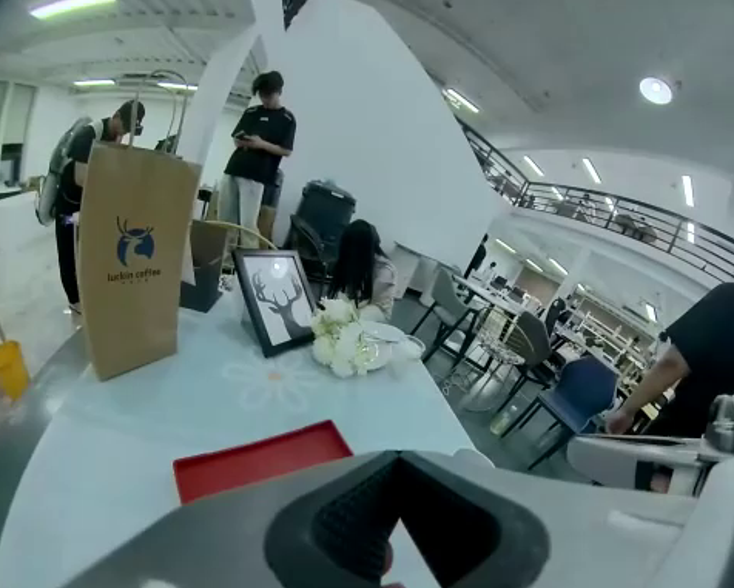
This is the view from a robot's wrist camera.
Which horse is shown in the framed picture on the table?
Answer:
It's a deer with antlers, not a horse.
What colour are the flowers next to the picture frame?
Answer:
White
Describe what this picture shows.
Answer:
A gripper reaches over a table holding a paper bag, a framed picture, flowers and a tray, with several people, chairs and tables around a large indoor space with an upper level.
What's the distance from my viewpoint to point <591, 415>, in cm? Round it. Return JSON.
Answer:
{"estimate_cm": 102}
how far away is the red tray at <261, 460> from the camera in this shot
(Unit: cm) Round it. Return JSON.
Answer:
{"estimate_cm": 21}
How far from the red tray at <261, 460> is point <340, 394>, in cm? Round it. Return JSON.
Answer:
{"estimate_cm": 17}
